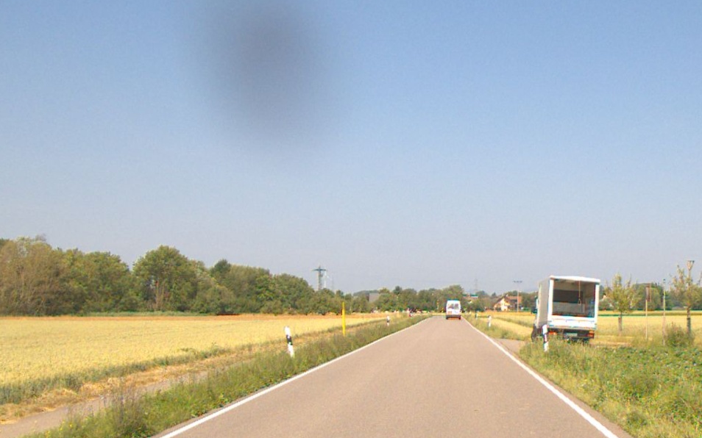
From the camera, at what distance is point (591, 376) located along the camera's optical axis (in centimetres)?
2187

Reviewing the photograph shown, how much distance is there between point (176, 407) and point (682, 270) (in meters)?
47.9

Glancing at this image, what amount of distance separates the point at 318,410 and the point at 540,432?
455 centimetres

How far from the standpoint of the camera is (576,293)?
53721 mm

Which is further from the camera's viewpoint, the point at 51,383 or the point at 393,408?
the point at 51,383

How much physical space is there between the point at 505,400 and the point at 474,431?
15.2 feet

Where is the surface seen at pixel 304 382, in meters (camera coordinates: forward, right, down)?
(24.86, -0.97, 3.26)

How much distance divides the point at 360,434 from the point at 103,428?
10.6 feet

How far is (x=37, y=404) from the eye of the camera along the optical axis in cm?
2470

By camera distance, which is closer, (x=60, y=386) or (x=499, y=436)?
(x=499, y=436)

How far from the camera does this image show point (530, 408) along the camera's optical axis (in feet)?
56.3

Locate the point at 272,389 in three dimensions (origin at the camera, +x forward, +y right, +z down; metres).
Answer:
(22.85, -1.49, 3.13)

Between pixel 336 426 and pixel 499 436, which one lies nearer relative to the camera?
pixel 499 436

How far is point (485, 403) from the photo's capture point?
1844 cm

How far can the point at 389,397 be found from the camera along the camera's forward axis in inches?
766

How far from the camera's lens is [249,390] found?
21.9 metres

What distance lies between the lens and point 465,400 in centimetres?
1845

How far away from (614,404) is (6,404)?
13579 millimetres

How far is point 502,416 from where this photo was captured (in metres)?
15.9

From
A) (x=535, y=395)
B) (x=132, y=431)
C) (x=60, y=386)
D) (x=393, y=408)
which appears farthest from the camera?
(x=60, y=386)

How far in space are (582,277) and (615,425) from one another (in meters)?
35.1

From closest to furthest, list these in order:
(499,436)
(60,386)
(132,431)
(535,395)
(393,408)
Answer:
(499,436)
(132,431)
(393,408)
(535,395)
(60,386)

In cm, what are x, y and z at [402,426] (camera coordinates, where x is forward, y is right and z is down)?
(1465, 63, 246)
